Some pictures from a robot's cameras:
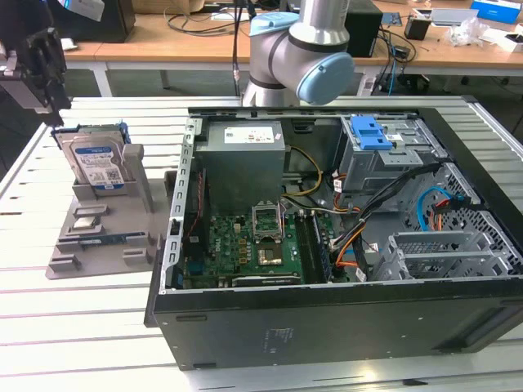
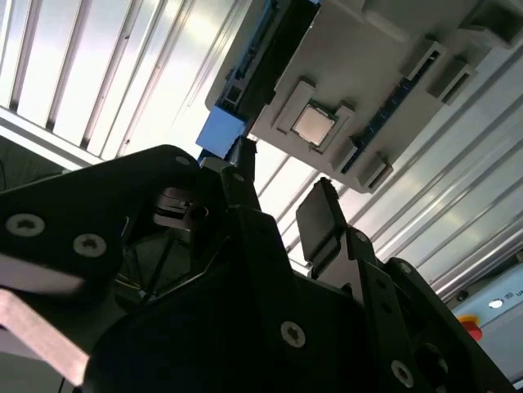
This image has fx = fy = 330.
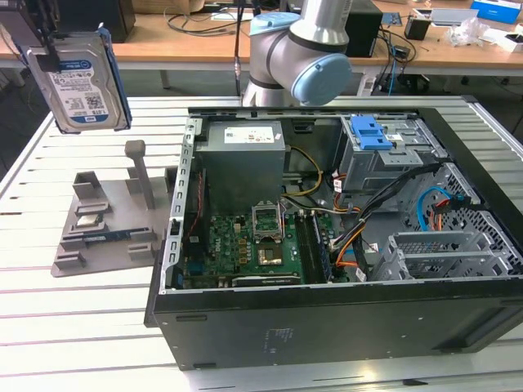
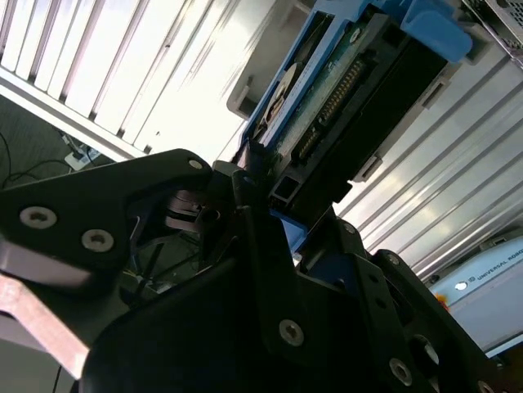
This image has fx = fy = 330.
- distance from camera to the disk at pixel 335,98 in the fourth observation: 11 centimetres.
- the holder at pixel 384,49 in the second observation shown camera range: 29 centimetres.
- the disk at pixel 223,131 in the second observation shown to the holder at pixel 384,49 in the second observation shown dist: 20 centimetres.
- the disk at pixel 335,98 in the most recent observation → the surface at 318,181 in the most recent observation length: 3 centimetres.
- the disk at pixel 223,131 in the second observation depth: 18 centimetres.
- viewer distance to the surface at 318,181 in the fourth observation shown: 12 centimetres.
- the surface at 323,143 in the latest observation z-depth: 11 centimetres.
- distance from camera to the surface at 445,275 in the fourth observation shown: 49 centimetres.
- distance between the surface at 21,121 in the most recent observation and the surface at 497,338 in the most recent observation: 166 centimetres.
